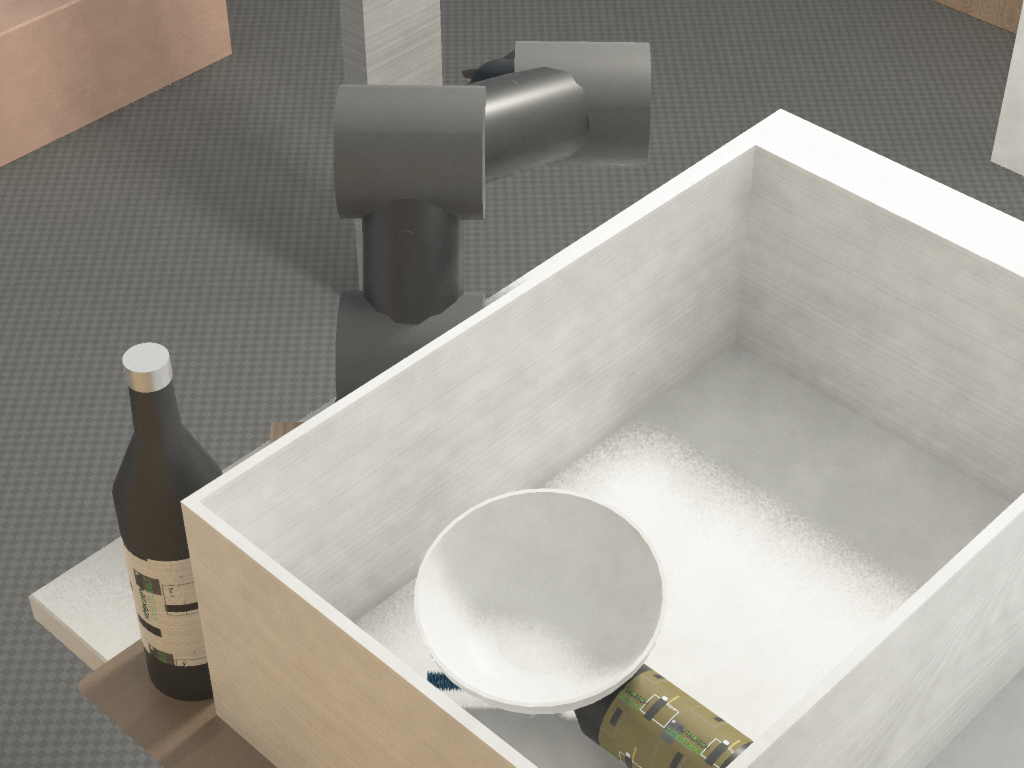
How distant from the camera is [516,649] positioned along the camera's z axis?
1.303 meters

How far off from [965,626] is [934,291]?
1.086ft

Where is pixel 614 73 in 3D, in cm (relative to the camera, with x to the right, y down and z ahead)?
(8.7, -26.4, 155.0)

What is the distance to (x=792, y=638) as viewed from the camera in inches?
54.69

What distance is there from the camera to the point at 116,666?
4.504 feet

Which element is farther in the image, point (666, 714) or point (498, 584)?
point (498, 584)

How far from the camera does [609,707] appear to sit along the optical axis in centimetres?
126.8

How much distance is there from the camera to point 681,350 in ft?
5.189

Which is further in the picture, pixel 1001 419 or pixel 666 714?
pixel 1001 419

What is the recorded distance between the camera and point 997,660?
1311 millimetres

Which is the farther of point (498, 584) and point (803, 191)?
point (803, 191)

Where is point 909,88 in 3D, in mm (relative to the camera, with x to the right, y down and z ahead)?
(755, -561, 3463)

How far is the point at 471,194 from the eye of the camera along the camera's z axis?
1432 mm

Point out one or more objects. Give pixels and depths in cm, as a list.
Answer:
- bowl (540, 600): 132.6 cm

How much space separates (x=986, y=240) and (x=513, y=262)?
1359 millimetres

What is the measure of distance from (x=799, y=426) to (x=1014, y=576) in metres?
0.353

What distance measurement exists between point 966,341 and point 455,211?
1.373 feet

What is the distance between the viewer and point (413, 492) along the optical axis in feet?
4.517
